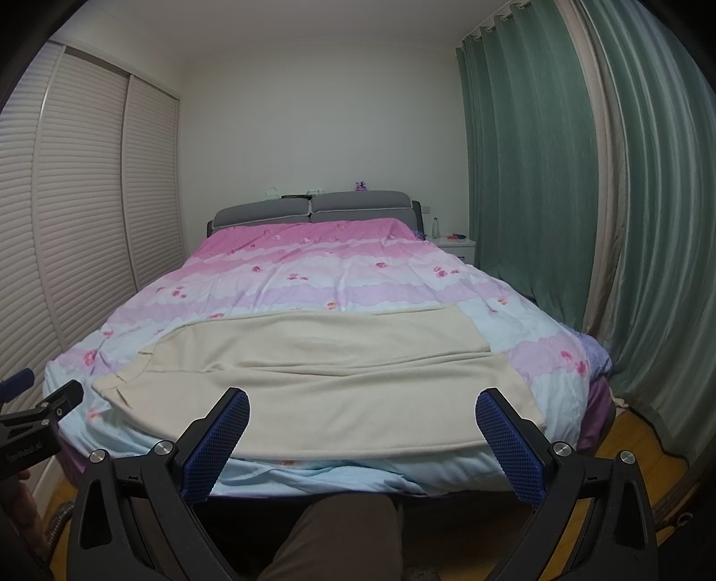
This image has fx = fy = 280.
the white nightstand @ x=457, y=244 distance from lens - 248 cm
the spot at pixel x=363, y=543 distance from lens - 24 cm
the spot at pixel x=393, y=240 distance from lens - 159 cm
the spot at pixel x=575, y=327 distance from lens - 131 cm
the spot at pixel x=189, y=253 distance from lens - 244 cm
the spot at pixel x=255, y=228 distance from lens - 188 cm
